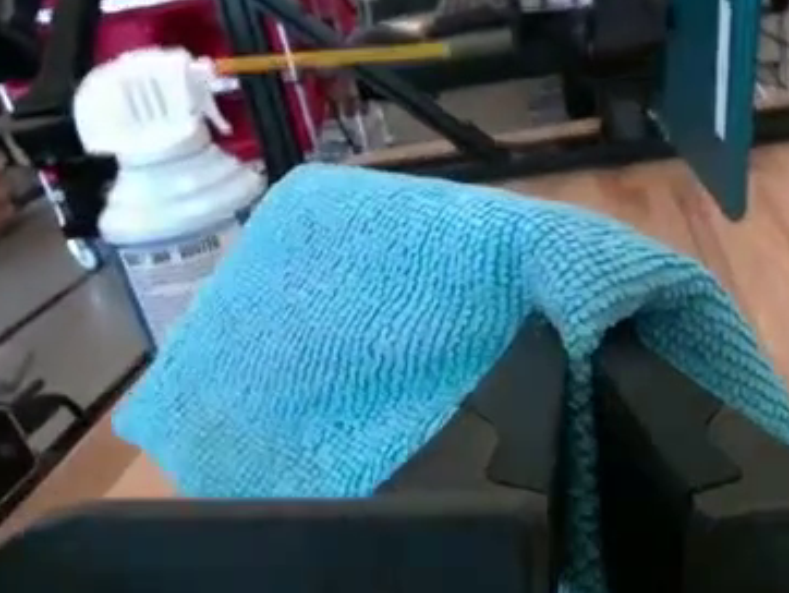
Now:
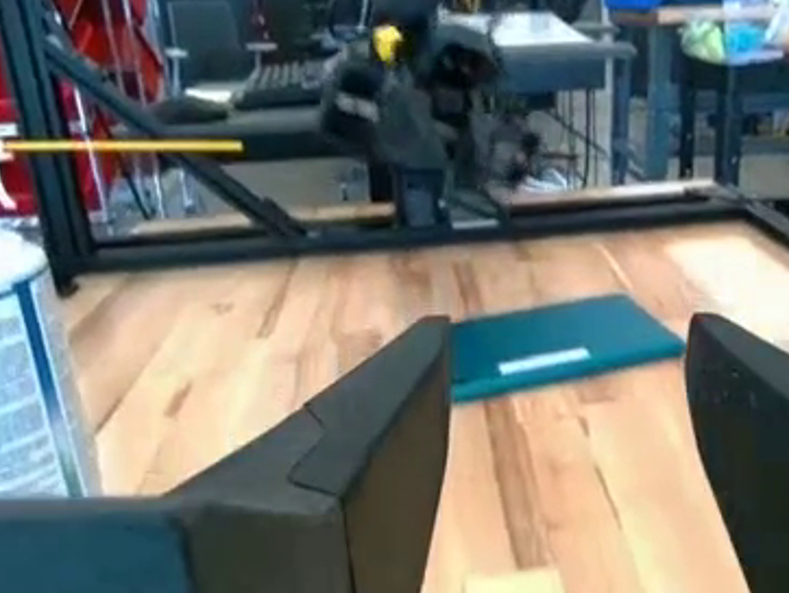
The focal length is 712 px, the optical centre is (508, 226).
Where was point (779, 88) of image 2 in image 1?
out of view
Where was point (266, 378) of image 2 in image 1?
hidden
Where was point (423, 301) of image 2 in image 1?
[643, 220]
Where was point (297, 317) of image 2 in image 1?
hidden
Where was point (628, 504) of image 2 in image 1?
out of view
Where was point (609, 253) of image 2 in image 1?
out of view
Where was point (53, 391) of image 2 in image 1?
hidden
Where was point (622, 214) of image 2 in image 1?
out of view
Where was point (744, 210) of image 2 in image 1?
out of view
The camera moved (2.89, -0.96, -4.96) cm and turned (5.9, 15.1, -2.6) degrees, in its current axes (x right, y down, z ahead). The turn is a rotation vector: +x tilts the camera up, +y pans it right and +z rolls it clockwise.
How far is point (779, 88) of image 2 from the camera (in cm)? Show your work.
Same point in image 1: out of view, so can't triangulate
Estimated depth ≈ 236.5 cm
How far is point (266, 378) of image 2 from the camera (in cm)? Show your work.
Same point in image 1: hidden, so can't triangulate
Estimated depth ≈ 51.7 cm
